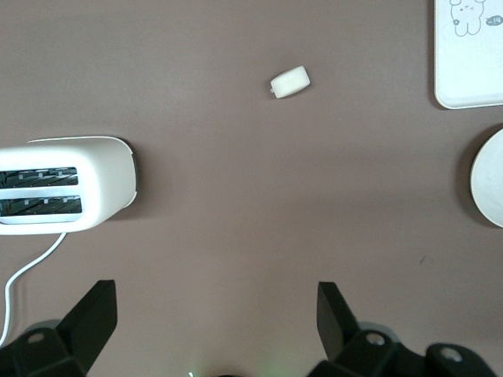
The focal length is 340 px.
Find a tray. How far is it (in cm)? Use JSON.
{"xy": [477, 45], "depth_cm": 58.0}
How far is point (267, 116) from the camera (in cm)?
61.7
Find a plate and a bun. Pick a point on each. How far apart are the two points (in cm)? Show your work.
Plate: pixel (499, 179), depth ~ 61.1 cm
Bun: pixel (290, 81), depth ~ 57.2 cm
Difference across the image ~ 41.9 cm
Depth difference = 61.1 - 57.2 = 3.9 cm
Distance = sqrt(difference across the image**2 + depth difference**2) = sqrt(41.9**2 + 3.9**2) = 42.1 cm
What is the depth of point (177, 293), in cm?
68.0
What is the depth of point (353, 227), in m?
0.65
